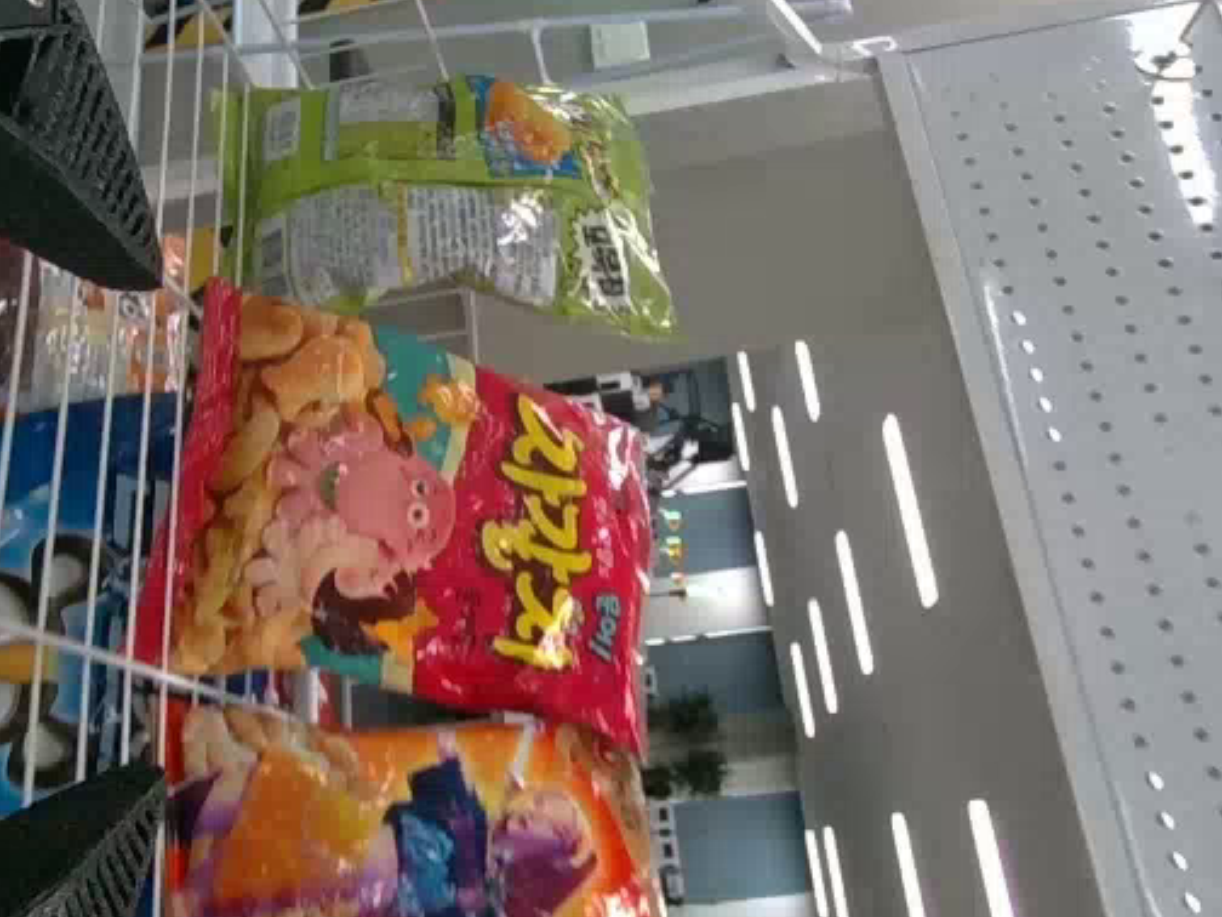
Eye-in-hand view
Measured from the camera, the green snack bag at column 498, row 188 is 45.4 cm away.
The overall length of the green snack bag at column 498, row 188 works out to 21.5 cm.
